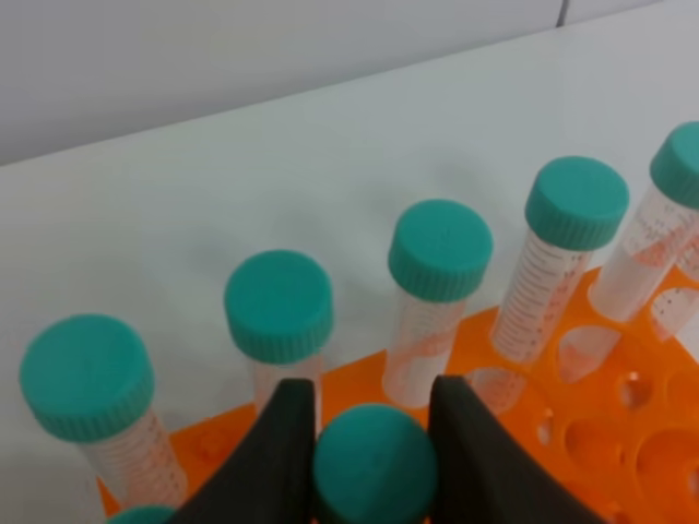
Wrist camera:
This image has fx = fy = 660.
Q: How far away does point (18, 306) sit from the point where this was shot? Roughly is fine.
A: 261 millimetres.
Q: which is nearer, the test tube at (375, 465) or point (56, 112)
A: The test tube at (375, 465).
Q: If I'm looking through this camera, how far away is point (351, 431)? Roughly is fine.
A: 109 millimetres.
Q: Quick one: point (650, 321) nearer the lens than point (50, 112)? Write 1 for yes and 0 for no.
A: 1
Q: depth from camera for point (660, 212)
Roughly is fine.
A: 168 millimetres.
Q: Along the viewing direction, how far away is point (399, 75)? Roughly is fine.
A: 364 millimetres.
